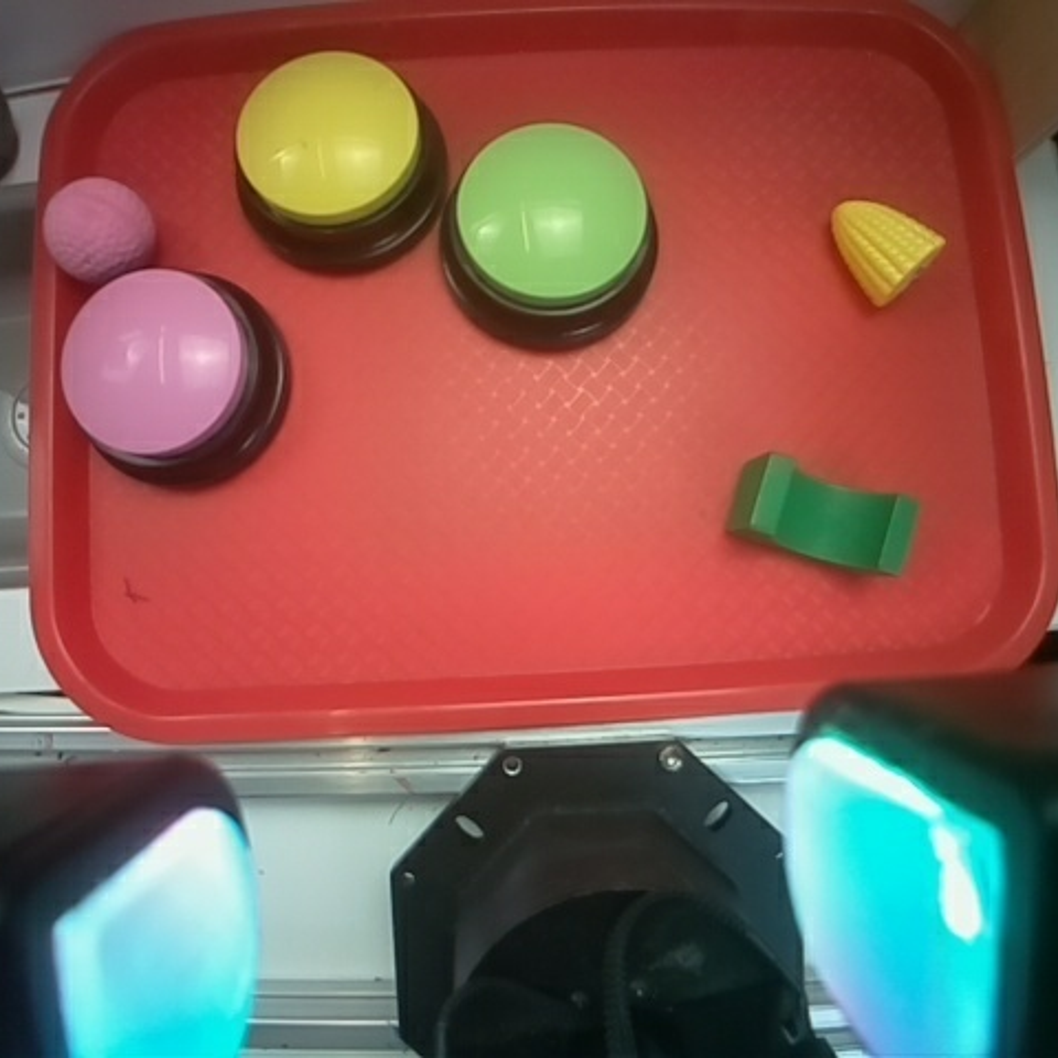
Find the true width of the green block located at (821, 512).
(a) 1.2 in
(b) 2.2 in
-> a
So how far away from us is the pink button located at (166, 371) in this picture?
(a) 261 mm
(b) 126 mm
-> a
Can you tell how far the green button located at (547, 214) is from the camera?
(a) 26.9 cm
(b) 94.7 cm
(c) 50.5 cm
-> a
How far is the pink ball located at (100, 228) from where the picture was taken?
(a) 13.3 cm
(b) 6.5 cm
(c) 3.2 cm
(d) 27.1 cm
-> d
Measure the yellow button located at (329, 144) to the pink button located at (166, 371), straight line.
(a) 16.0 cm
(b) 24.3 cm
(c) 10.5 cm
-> c
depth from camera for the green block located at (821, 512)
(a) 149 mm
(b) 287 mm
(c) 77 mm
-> b
